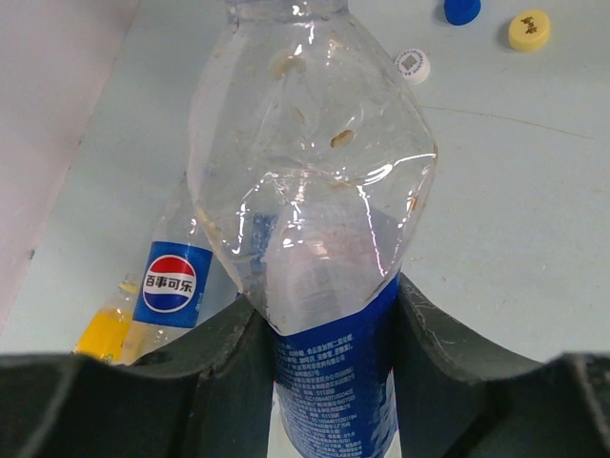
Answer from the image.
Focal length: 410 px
To close the gap between the bottle located at (315, 148) and the white cap located at (413, 62) by moving only the white cap located at (413, 62), which way should the arm slide it in the image, left or right?
=> left
In a horizontally flipped copy of this image, which side of the bottle located at (315, 148) would the white cap located at (413, 62) be on, right or left?
=> left
If y coordinates were measured upward from the bottom edge of the photo, which of the white cap located at (413, 62) or the bottle located at (315, 148) would have the larger y?
=> the white cap
